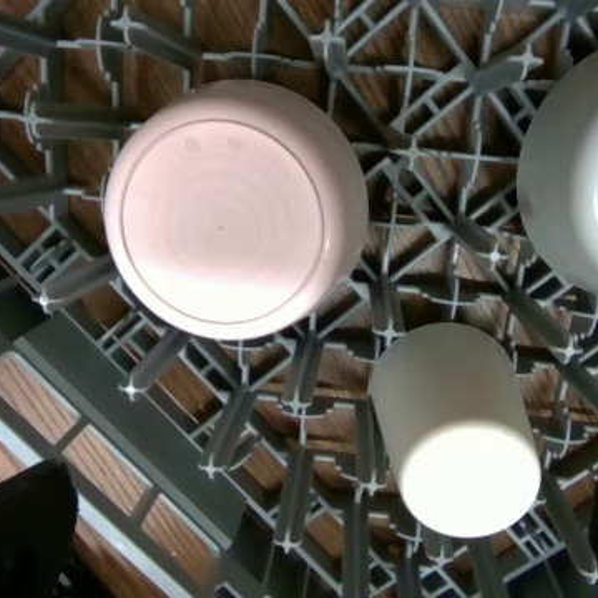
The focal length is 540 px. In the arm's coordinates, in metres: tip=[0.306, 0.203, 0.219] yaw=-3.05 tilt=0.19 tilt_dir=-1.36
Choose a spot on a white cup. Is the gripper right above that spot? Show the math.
White cup: pixel (450, 409)
Where the gripper would land: (341, 291)
Offset right in the picture ≈ 0.045 m
Offset up in the picture ≈ -0.040 m
Picture right, in the arm's axes = (cos(yaw), sin(yaw)) = (cos(-3.05), sin(-3.05)) = (-0.996, -0.091)
Picture up, in the arm's axes = (-sin(yaw), cos(yaw)) = (0.091, -0.996)
Move = offset right × picture right + offset up × picture up = 0.045 × (-0.996, -0.091) + (-0.040) × (0.091, -0.996) = (-0.048, 0.036) m
Target = tip + move = (0.306, 0.203) + (-0.048, 0.036) = (0.258, 0.239) m
Distance to move = √((-0.048)² + 0.036²) = 0.060 m
Lined up (within 0.02 m)? 0.060 ≥ 0.02, so no
